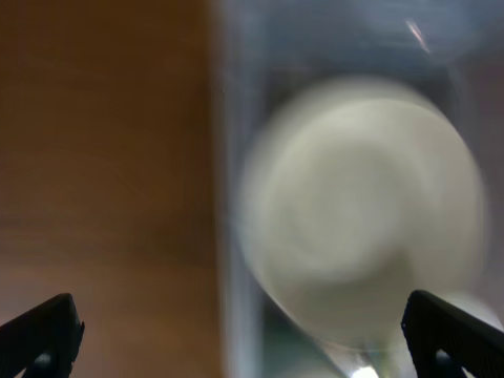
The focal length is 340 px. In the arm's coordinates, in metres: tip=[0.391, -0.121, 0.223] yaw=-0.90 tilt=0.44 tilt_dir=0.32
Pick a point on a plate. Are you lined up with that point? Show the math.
Plate: at (360, 210)
Going straight down, the gripper lands at: (205, 214)
Offset right in the picture ≈ 0.142 m
Offset up in the picture ≈ 0.006 m
Picture right, in the arm's axes = (cos(yaw), sin(yaw)) = (cos(-0.90), sin(-0.90)) = (0.622, -0.783)
Picture up, in the arm's axes = (-sin(yaw), cos(yaw)) = (0.783, 0.622)
Move = offset right · picture right + offset up · picture up = 0.142 · (0.622, -0.783) + 0.006 · (0.783, 0.622) = (0.093, -0.107) m
Target = tip + move = (0.391, -0.121) + (0.093, -0.107) = (0.484, -0.228) m
Length of the move = √(0.093² + (-0.107)²) = 0.142 m
Lined up (within 0.02 m)? 0.142 ≥ 0.02, so no
